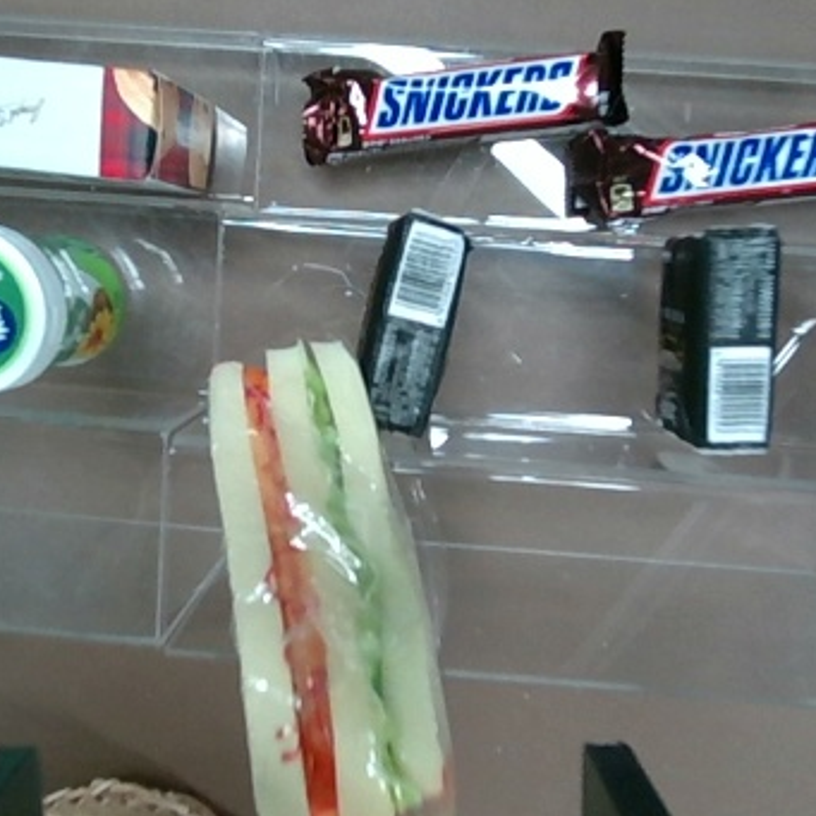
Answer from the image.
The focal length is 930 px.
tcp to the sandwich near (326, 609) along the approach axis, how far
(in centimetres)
8.9 cm forward.
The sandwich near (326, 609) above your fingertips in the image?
Yes.
